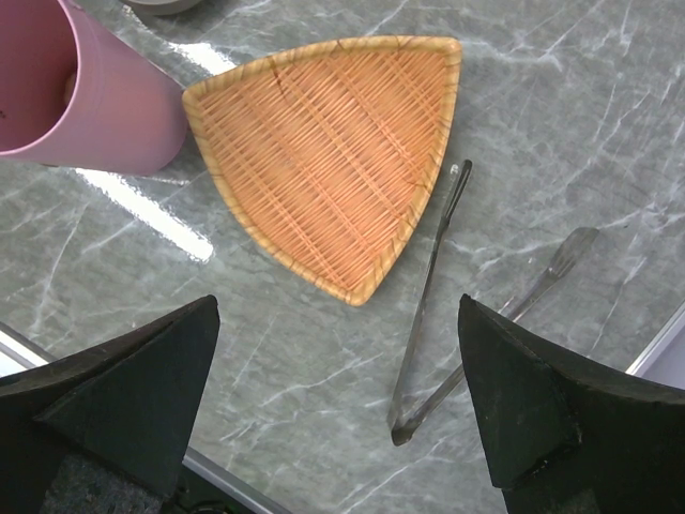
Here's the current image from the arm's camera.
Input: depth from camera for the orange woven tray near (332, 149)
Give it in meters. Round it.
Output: 0.38 m.
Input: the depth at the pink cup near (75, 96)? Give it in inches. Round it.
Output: 9 in.
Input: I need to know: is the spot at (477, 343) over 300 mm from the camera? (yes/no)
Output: No.
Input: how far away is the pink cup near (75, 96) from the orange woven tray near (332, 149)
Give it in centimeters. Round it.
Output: 20 cm.
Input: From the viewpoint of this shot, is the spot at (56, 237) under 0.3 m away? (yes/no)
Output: No.
